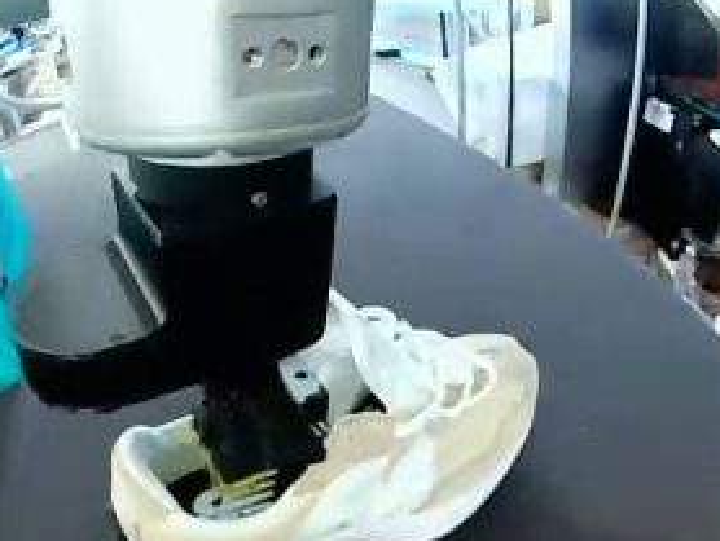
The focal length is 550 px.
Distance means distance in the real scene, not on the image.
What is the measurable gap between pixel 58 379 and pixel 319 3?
0.137 metres

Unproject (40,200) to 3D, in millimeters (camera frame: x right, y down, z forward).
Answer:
(-504, -140, 784)

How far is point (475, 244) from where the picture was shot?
0.581 meters

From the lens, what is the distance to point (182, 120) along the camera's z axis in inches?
5.10

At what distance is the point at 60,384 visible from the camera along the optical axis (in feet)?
0.507

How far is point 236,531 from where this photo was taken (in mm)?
230

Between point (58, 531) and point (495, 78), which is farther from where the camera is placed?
point (495, 78)

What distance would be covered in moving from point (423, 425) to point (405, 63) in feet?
13.988

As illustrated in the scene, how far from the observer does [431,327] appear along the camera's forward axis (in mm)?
474

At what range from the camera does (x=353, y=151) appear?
0.796 metres

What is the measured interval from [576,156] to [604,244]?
1666 mm

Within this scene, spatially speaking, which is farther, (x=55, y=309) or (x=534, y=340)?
(x=534, y=340)

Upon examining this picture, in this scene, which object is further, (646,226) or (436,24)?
(436,24)

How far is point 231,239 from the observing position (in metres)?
0.163

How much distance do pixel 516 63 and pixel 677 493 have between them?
6.508ft

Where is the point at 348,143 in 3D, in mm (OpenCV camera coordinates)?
(-12, -195, 826)

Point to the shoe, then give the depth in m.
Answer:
[415, 443], 0.283 m

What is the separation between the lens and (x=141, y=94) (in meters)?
0.126
